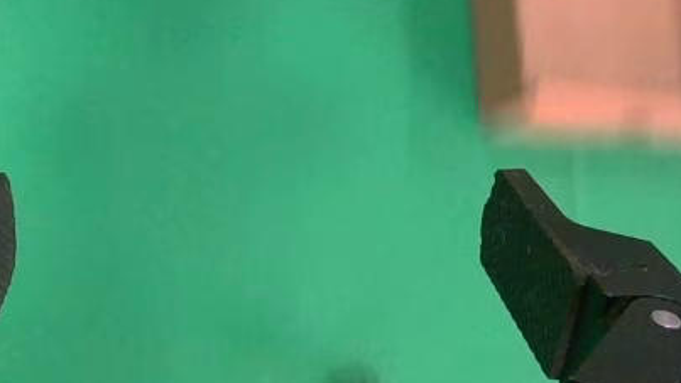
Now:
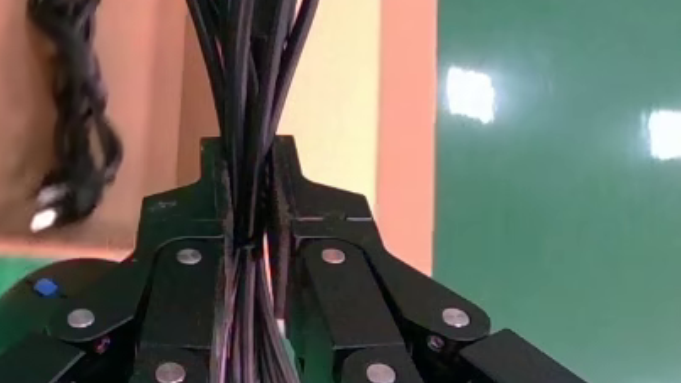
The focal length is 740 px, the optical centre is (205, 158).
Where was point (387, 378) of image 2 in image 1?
on the gripper
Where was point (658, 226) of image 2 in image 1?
out of view
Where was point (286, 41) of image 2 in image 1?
moved
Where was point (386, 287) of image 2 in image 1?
on the gripper
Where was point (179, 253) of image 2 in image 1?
on the gripper
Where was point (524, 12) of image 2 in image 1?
out of view
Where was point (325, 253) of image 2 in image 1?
on the gripper
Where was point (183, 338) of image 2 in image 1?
on the gripper
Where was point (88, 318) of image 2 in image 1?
on the gripper
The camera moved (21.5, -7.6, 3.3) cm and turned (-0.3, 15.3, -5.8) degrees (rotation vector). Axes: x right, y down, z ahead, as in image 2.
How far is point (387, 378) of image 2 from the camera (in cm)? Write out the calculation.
Same point in image 1: it moves with the camera, so can't triangulate
Depth by eye: about 8.8 cm
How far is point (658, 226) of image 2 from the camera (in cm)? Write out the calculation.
Same point in image 1: out of view, so can't triangulate
Depth by eye: about 72.8 cm
